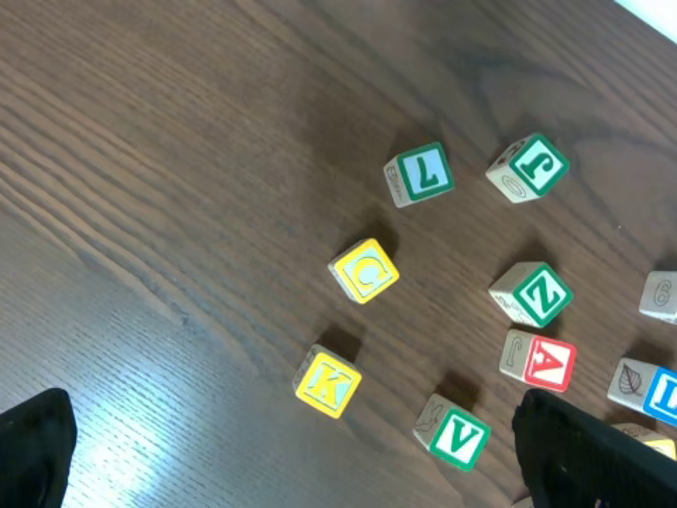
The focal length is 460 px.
Q1. Given the gripper's current pointing direction, how far ahead of the fingertips is the light-wood cube @ (418, 170)?
A1. Approx. 20.3 centimeters.

Q2. Hey, is the hand aimed at the light-wood cube @ (418, 170) to within about 5 centimeters? Return a boolean.
A2. false

Q3. I need to center on the yellow-faced cube @ (364, 270). Shift left or right?
A3. I'm going with right.

Q4. What's the forward offset of the yellow-faced cube @ (364, 270) from the fingertips along the tool axis?
A4. 17.2 centimeters or so.

